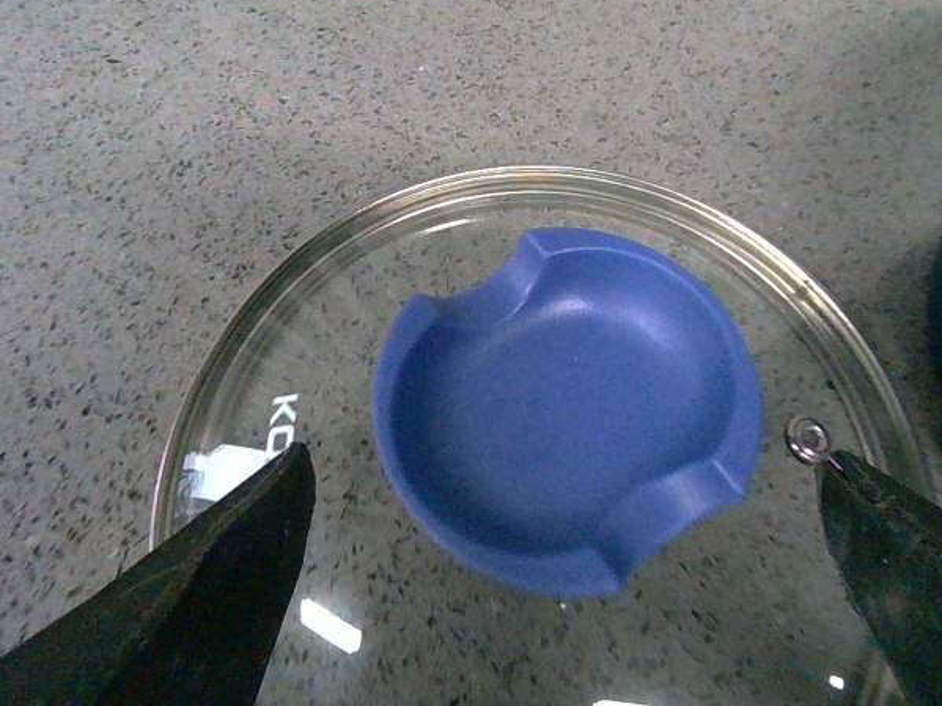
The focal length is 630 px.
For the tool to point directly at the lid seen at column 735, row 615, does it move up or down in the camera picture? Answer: down
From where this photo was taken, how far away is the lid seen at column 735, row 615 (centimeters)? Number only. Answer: 13.0
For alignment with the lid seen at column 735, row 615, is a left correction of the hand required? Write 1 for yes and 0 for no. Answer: 0
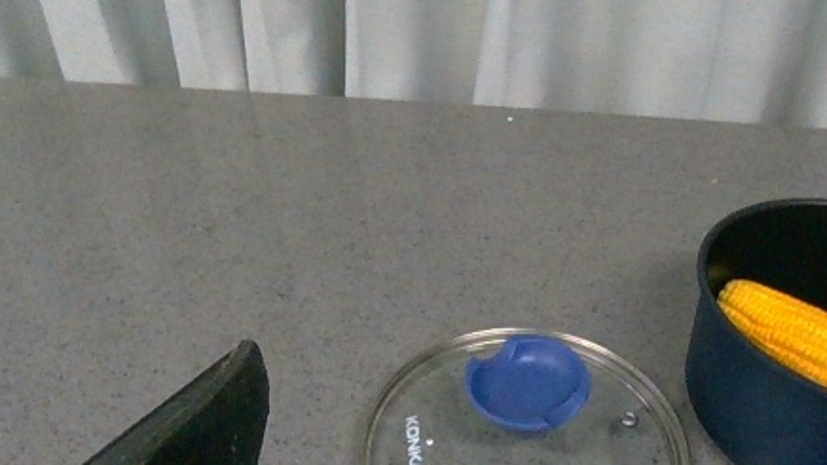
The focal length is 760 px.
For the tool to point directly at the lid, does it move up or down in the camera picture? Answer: down
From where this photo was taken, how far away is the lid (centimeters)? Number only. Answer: 38.5
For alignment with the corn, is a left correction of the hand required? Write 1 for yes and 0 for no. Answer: 0
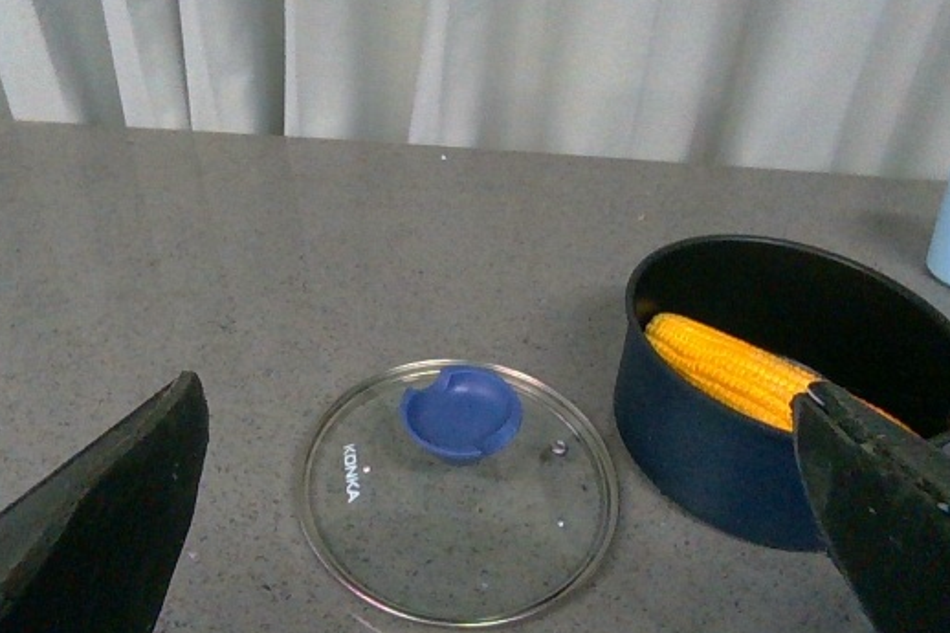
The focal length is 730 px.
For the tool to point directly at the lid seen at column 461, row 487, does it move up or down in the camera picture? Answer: down
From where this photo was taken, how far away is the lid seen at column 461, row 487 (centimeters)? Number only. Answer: 38.4
